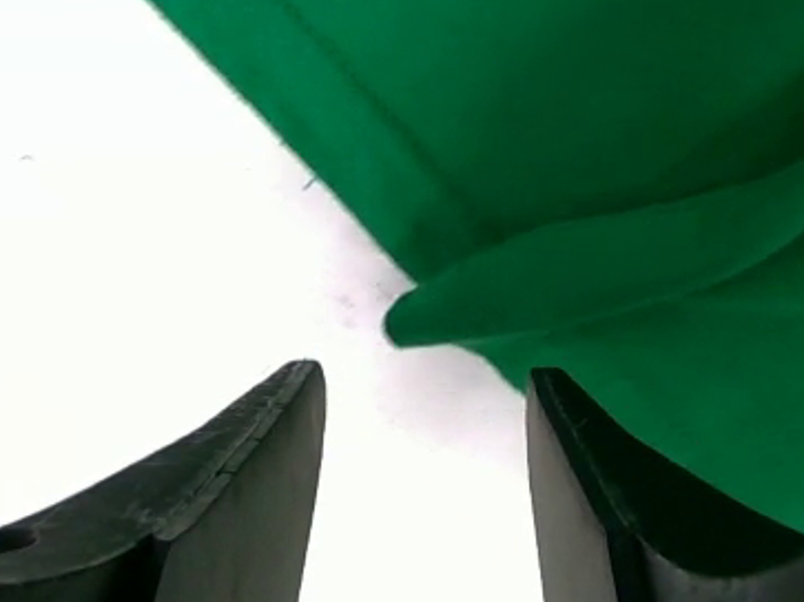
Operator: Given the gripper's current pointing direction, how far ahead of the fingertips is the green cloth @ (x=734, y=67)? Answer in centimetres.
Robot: 2.3 cm
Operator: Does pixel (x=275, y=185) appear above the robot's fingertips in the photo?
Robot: yes
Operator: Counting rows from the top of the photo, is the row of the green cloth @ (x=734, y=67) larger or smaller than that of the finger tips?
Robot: smaller
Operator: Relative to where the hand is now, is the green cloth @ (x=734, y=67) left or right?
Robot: right
